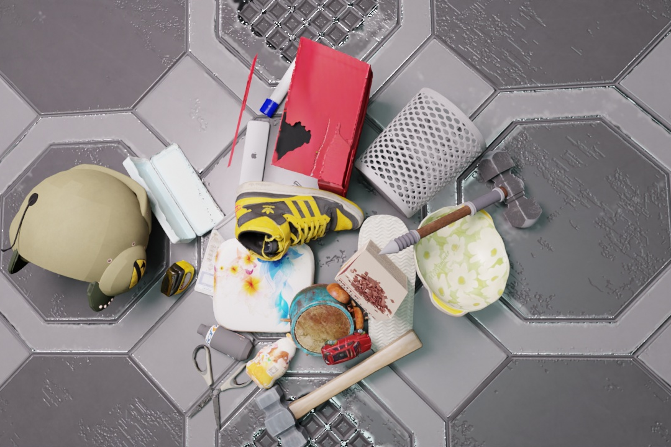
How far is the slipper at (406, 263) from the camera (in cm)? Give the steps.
Opposite edges: (377, 214), (392, 342)
True span parallel to the image plane ~ 23.9 cm
Span in the image = sqrt((392 - 377)**2 + (342 - 214)**2) = 129 px
Focal length ~ 570 px
Distance = focal length * true span / span in the image = 570 * 23.9 / 129 = 105.6 cm
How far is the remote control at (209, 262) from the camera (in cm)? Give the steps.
Opposite edges: (217, 229), (202, 293)
True span parallel to the image plane ~ 12.9 cm
Span in the image = sqrt((217 - 202)**2 + (293 - 229)**2) = 66 px
Distance = focal length * true span / span in the image = 570 * 12.9 / 66 = 111.4 cm
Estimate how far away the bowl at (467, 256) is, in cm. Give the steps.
Opposite edges: (423, 286), (504, 244)
True span parallel to the image plane ~ 16.4 cm
Span in the image = sqrt((504 - 423)**2 + (286 - 244)**2) = 91 px
Distance = focal length * true span / span in the image = 570 * 16.4 / 91 = 102.7 cm
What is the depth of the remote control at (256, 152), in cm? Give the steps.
Opposite edges: (259, 120), (251, 181)
True span parallel to the image plane ~ 12.3 cm
Span in the image = sqrt((259 - 251)**2 + (181 - 120)**2) = 62 px
Distance = focal length * true span / span in the image = 570 * 12.3 / 62 = 113.1 cm
